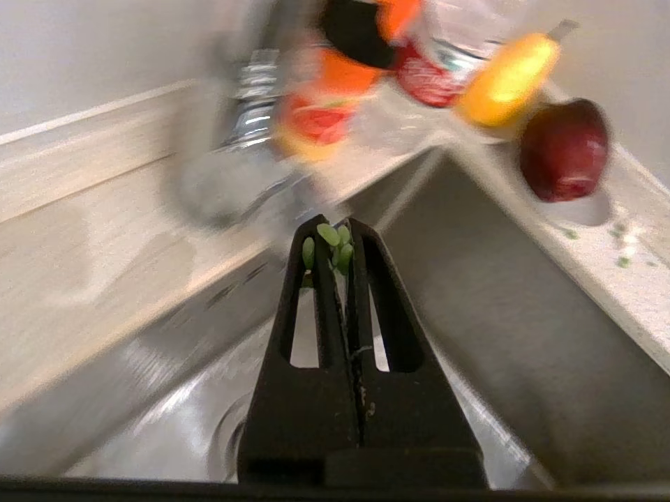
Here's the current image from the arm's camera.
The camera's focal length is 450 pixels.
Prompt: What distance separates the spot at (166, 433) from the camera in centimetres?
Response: About 40.8cm.

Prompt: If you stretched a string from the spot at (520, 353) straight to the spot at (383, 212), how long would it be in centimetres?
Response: About 21.6cm.

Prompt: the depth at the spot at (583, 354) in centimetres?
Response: About 46.4cm.

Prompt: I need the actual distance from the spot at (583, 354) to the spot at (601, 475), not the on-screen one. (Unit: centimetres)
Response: About 16.2cm.

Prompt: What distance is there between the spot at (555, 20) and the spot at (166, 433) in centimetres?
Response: About 54.0cm.

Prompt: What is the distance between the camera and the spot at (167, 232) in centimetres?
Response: About 27.0cm.

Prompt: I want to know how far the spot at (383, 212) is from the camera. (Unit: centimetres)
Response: About 51.5cm.

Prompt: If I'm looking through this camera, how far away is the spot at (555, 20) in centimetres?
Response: About 45.4cm.

